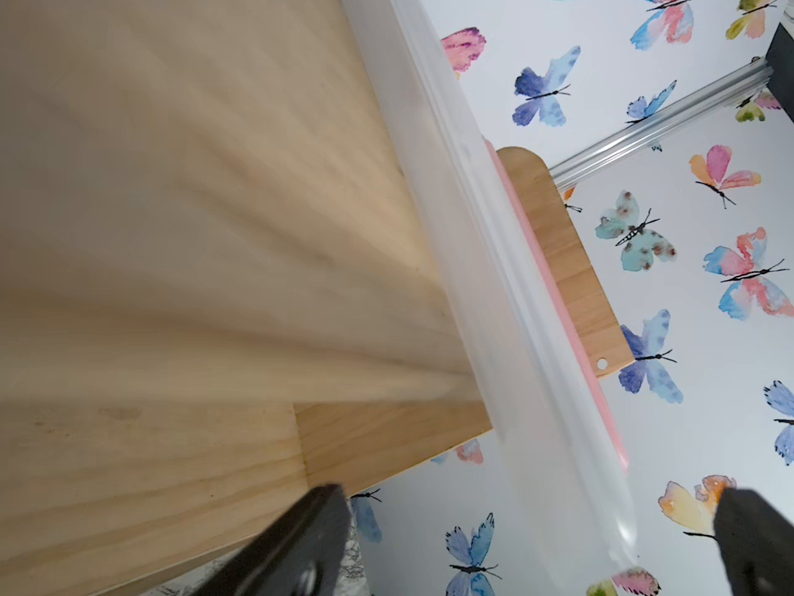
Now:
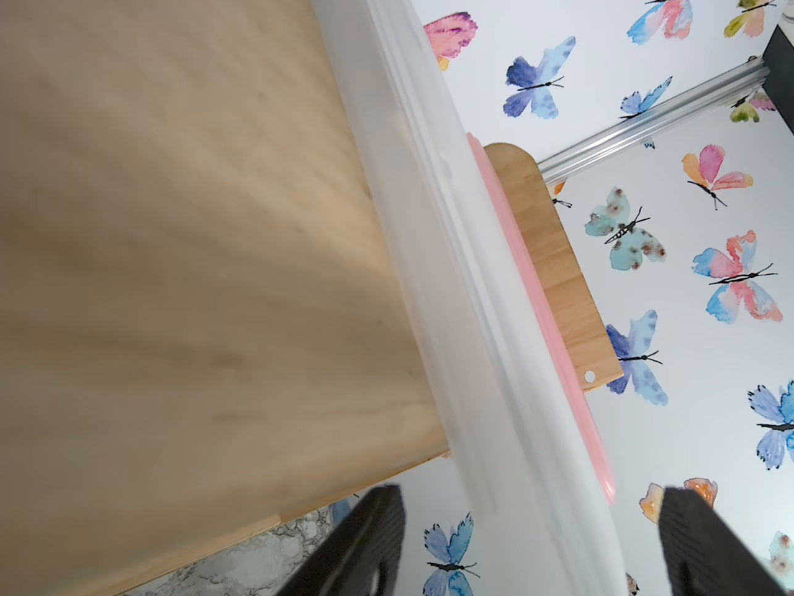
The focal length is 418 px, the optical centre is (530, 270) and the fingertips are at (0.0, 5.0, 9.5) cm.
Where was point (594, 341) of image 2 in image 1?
[605, 330]
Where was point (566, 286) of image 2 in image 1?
[577, 278]
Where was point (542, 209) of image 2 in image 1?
[552, 207]
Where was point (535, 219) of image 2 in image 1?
[546, 217]
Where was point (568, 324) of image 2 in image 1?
[580, 314]
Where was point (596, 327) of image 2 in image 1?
[607, 318]
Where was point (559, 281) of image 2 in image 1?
[570, 274]
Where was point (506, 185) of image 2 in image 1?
[517, 186]
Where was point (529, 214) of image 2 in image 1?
[540, 212]
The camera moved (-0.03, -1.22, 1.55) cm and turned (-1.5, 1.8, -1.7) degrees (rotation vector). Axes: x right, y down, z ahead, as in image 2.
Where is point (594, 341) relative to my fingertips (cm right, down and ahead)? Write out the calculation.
Match in image 1: (605, 330)
Lens distortion: small
Corrected for the turn = (605, 330) rotated by (1.5, -1.8, 1.7) degrees = (590, 321)
Parallax in y = 321 - 341 = -20 px
Pixels from centre = 321 - 270 = 51 px
Depth = (focal length × move down - pixels from centre × move ahead) / parallax = (418 × (-1.22) - 51 × 1.55) / (-20) = (-509.96 - 79.05) / (-20) = -589.01 / (-20) = 29.5 cm
Right of the camera ≈ 4.5 cm
Down from the camera ≈ 4.7 cm
Offset = (right, down, depth) - fingertips = (4.5, 4.7, 29.5) - (0.0, 5.0, 9.5) = (4.5, -0.3, 20.0) cm
Would closing now pinch that exact spot? no
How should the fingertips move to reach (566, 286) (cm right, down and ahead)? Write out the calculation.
Match in image 1: (577, 278)
Lens distortion: small, but non-square pixels can throw off triangulation
Estimated depth ≈ 30.7 cm
Right of the camera = (x - centre x) × depth / focal length = (566 - 530) × 30.7 / 418 = 2.6 cm
Down from the camera = (y - centre y) × depth / focal length = (286 - 270) × 30.7 / 418 = 1.2 cm
Offset = (right, down, depth) - fingertips = (2.6, 1.2, 30.7) - (0.0, 5.0, 9.5) = (2.6, -3.8, 21.2) cm
Would closing now pinch that exact spot? no
